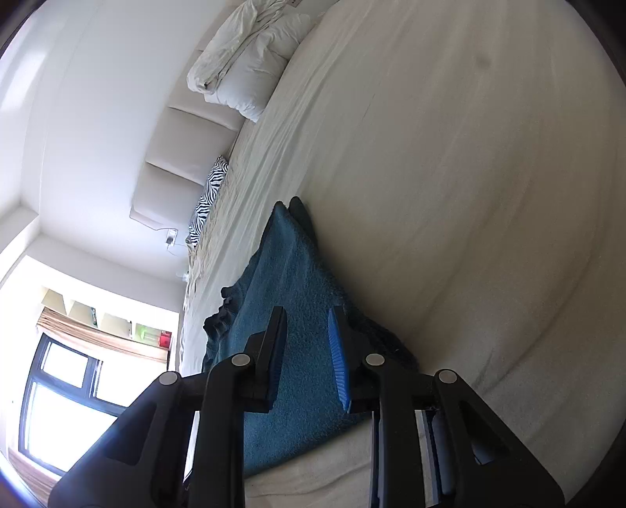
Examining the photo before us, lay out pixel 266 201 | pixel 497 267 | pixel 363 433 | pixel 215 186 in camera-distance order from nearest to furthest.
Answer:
pixel 497 267
pixel 363 433
pixel 266 201
pixel 215 186

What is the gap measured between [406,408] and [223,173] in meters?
1.501

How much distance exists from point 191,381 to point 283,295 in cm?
14.8

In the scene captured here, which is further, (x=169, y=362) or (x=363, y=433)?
(x=169, y=362)

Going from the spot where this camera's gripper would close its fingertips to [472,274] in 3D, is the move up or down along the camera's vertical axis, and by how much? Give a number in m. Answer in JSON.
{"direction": "up", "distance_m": 0.028}

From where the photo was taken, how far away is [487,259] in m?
0.085

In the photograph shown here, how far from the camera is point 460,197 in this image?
105mm

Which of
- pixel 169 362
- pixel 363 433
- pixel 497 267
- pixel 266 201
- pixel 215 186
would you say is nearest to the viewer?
pixel 497 267

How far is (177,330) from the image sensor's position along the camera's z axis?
197.9 cm

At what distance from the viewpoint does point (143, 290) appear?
6.817ft

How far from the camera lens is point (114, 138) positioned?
4.370 ft

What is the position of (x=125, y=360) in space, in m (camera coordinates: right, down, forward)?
(-2.102, 1.218, 2.001)

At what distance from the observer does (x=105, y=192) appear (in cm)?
156.8

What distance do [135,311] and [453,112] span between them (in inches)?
106.85

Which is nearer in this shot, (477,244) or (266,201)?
(477,244)

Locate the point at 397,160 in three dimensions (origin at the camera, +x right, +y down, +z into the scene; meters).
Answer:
(0.061, -0.066, 0.155)

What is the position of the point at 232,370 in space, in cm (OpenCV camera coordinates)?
(-2.4, 3.6, 6.8)

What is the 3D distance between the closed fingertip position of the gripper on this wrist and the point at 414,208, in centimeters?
8.7

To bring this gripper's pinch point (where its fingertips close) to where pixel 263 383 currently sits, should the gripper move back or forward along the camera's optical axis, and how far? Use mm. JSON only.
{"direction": "back", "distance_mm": 63}

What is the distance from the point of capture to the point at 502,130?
0.278ft

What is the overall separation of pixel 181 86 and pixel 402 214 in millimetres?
1832

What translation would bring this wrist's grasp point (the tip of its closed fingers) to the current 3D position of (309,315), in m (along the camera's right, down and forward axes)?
(-0.001, 0.007, 0.042)

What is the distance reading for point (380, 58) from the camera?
208 mm

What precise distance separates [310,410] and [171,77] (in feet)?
6.600

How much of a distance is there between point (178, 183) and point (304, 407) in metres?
1.881

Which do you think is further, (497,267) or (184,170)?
(184,170)

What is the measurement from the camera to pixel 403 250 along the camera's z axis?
13.1cm
